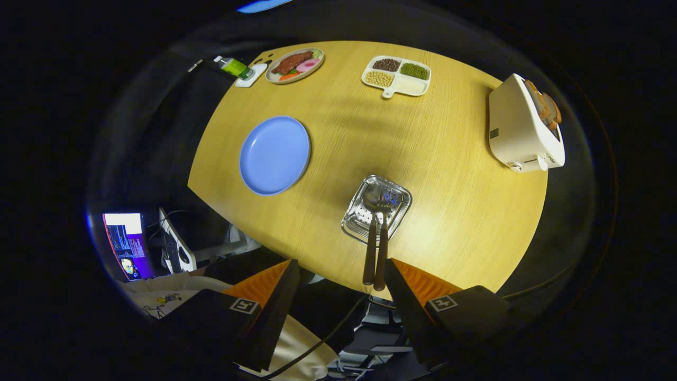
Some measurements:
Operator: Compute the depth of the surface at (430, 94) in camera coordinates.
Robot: It's 29.2 centimetres away.
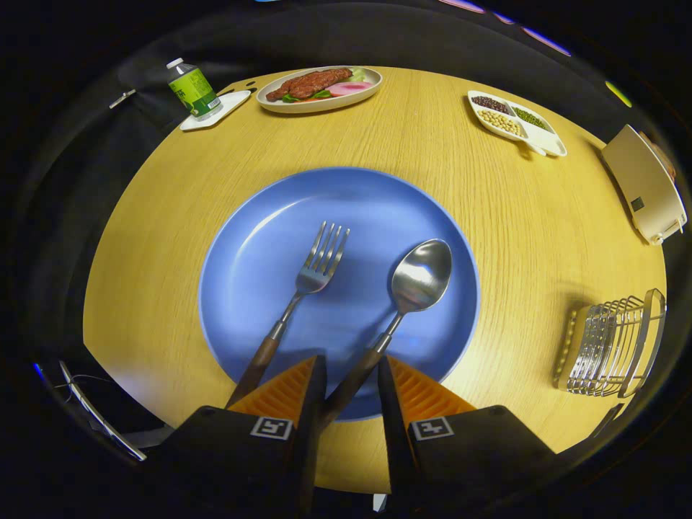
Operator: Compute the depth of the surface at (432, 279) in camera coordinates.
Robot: It's 16.2 centimetres away.
